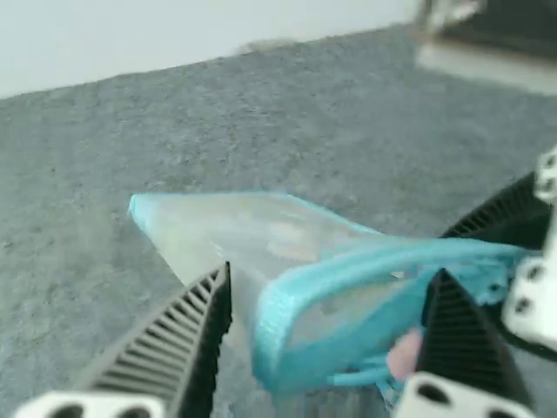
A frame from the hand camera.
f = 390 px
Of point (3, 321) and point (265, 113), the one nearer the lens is point (3, 321).
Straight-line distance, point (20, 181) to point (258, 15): 27.9 cm.
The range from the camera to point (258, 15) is 40.9 cm.
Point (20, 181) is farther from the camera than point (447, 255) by 23.0 cm.
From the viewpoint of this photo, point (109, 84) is 42.5 cm away.
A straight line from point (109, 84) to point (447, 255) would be 41.1 cm long.
